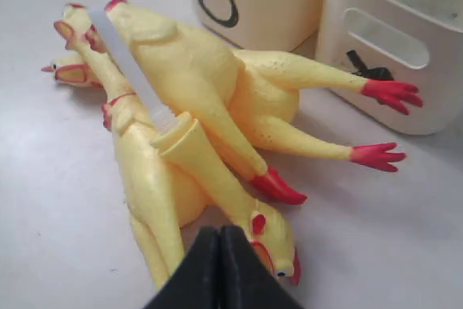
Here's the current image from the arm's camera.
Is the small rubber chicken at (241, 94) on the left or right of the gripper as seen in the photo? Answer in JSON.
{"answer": "right"}
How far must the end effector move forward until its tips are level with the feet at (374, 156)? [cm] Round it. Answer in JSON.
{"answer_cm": 20}
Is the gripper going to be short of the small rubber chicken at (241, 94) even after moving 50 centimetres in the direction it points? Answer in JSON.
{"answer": false}
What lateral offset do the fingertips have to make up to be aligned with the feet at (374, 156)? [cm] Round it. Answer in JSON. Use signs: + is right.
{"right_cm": 13}
